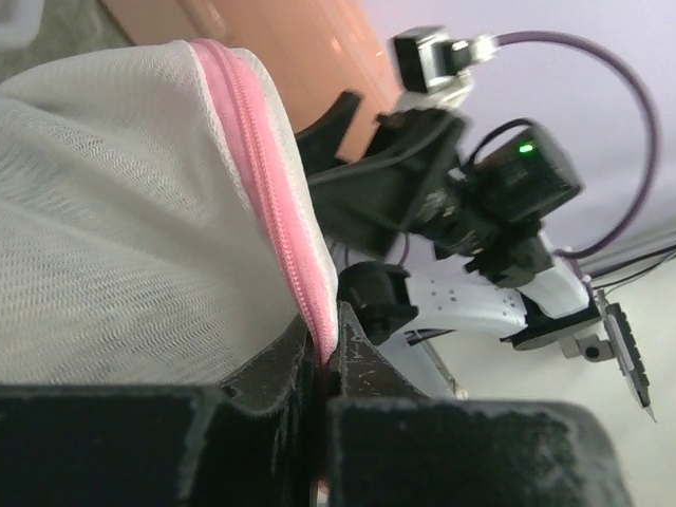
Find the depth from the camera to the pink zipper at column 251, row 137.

11.5 centimetres, roughly.

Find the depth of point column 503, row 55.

61.9 centimetres, roughly.

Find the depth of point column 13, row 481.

3.1 centimetres, roughly.

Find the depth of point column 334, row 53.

46.9 centimetres, roughly.

